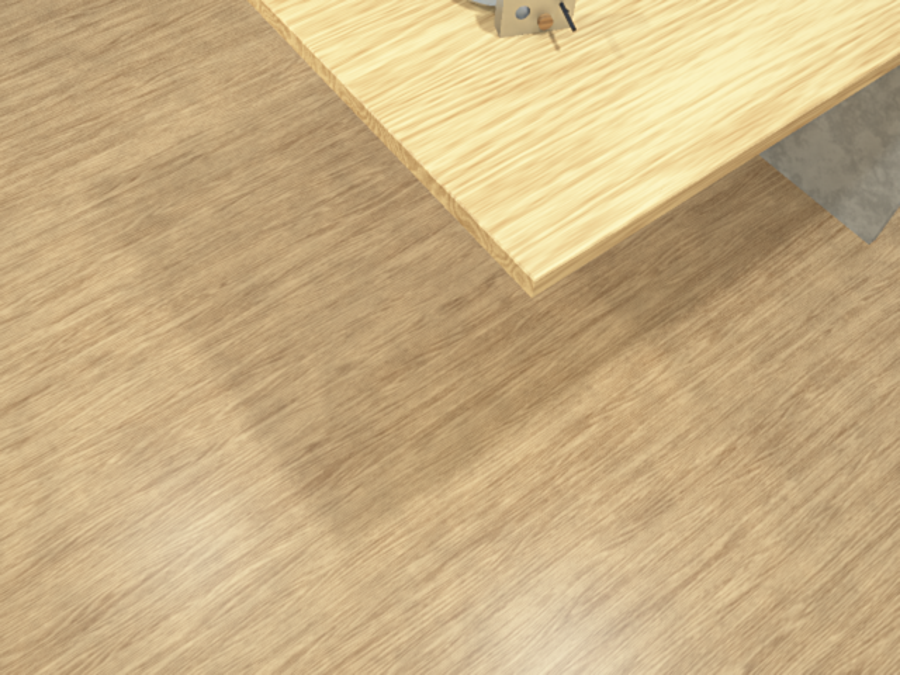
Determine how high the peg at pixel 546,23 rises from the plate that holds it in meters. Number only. 0.007
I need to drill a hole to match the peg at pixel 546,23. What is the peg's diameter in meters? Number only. 0.017
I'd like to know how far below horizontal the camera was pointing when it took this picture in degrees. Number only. 58
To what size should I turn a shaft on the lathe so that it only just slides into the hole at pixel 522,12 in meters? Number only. 0.018
